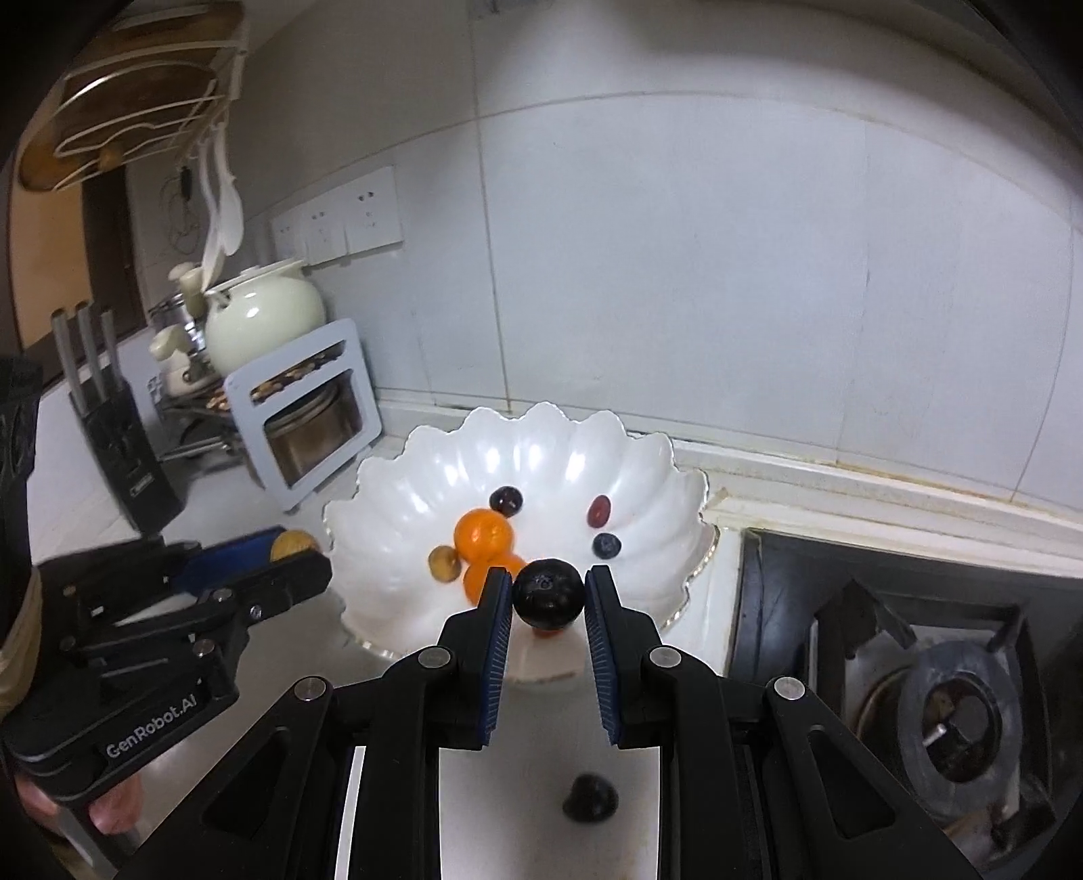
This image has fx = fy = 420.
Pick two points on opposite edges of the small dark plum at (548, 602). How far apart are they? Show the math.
Real size ≈ 2.2 cm
Opposite edges: (548, 559), (548, 631)
Apparent size = 631 - 559 = 72 px
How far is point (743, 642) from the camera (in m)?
0.24
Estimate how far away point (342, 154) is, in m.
0.34
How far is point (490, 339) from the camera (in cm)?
41.3
